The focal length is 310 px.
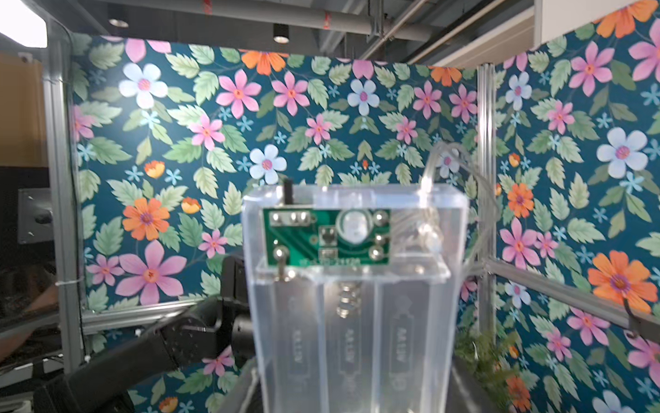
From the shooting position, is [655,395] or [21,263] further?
[21,263]

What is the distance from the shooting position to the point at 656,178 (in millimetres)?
512

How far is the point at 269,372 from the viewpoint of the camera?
78 millimetres

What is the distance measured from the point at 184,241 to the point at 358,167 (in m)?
0.45

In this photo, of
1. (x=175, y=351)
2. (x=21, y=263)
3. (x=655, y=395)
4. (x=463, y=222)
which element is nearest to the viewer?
(x=463, y=222)

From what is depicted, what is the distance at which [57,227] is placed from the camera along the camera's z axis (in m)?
0.65

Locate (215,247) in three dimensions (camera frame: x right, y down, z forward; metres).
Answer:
(-0.262, 0.087, 0.748)

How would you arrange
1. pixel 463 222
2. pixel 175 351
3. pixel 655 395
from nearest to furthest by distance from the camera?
pixel 463 222
pixel 175 351
pixel 655 395

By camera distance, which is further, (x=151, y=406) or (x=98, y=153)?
(x=151, y=406)

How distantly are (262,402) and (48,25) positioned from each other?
75.9 centimetres

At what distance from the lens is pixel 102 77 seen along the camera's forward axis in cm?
66.2

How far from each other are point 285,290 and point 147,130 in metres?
0.74

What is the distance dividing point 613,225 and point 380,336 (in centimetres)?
74.8

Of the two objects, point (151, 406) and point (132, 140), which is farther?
point (151, 406)

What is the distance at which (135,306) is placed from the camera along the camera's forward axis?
716 millimetres

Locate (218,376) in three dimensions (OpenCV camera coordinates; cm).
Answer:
(-26.1, 37.7, 77.8)

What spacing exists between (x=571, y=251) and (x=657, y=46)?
1.285ft

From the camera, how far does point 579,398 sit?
68.7cm

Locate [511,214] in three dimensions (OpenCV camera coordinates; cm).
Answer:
(49.7, 2.0, 83.2)

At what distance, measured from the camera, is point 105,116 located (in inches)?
26.36

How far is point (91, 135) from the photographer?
66.6 centimetres

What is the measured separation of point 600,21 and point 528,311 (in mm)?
635

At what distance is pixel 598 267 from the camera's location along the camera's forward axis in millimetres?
621
